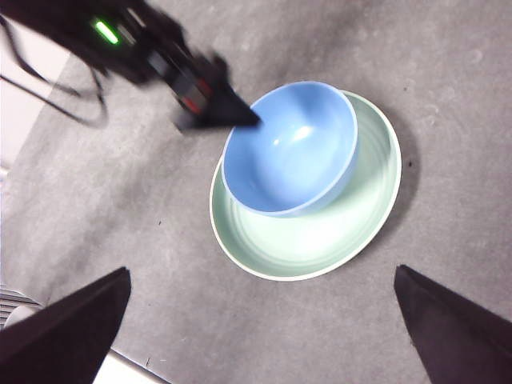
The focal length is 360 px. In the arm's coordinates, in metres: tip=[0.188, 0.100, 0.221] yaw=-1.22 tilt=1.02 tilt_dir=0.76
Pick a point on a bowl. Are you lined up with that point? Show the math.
Bowl: at (290, 147)
Where the gripper would land if lowered straight down: (407, 346)
Error right in the image ≈ -0.080 m
Error up in the image ≈ 0.202 m
Image right, in the arm's axes = (cos(yaw), sin(yaw)) = (cos(-1.22), sin(-1.22)) = (0.344, -0.939)
Image up, in the arm's axes = (-sin(yaw), cos(yaw)) = (0.939, 0.344)
Move = error right × image right + error up × image up = -0.080 × (0.344, -0.939) + 0.202 × (0.939, 0.344) = (0.162, 0.145) m
New position = tip + move = (0.188, 0.100) + (0.162, 0.145) = (0.350, 0.245) m
Length of the move = √(0.162² + 0.145²) = 0.217 m
Lined up (within 0.02 m)? 0.217 ≥ 0.02, so no
